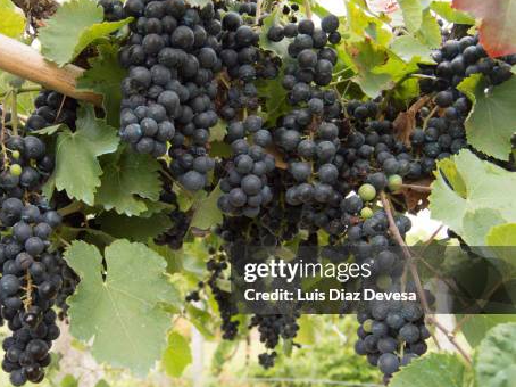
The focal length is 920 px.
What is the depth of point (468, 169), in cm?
78.3
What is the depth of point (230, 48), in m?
0.820
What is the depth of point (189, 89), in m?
0.781
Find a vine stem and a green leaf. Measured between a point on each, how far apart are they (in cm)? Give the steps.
Vine stem: pixel (417, 277), depth ≈ 77.6 cm
Green leaf: pixel (121, 303), depth ≈ 80.1 cm
Offset across the image ≈ 25.3 cm
Depth offset = 80.1 − 77.6 = 2.5 cm
Distance = √(offset across the image² + depth offset²) = √(25.3² + 2.5²) = 25.4 cm
